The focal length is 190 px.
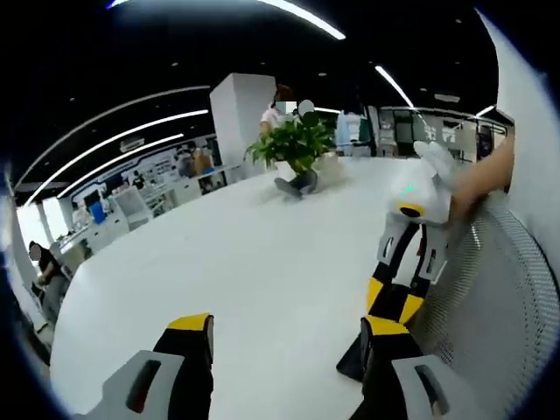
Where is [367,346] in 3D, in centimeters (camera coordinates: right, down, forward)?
(3.9, 6.2, 7.4)

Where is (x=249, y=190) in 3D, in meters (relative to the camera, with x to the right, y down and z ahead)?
(-0.211, -0.182, 0.946)

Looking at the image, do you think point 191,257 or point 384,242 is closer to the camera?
point 384,242

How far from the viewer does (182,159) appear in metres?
2.806

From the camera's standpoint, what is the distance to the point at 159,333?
0.689ft

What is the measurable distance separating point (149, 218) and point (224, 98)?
2.456m

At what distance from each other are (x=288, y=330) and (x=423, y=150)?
0.258 meters

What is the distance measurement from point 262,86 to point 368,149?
242.5cm

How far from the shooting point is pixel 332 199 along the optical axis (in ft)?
2.008

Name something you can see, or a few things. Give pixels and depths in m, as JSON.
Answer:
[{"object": "potted plant", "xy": [295, 144], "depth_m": 0.678}, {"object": "remote", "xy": [353, 359], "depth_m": 0.147}]

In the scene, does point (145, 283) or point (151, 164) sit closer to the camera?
point (145, 283)

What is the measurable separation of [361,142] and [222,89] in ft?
8.999

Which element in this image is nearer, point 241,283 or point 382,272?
point 382,272

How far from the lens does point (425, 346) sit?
13.8cm

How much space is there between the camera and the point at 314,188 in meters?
0.701

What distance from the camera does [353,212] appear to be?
1.633 feet

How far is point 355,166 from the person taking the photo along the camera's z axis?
3.614ft

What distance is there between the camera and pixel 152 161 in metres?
3.382
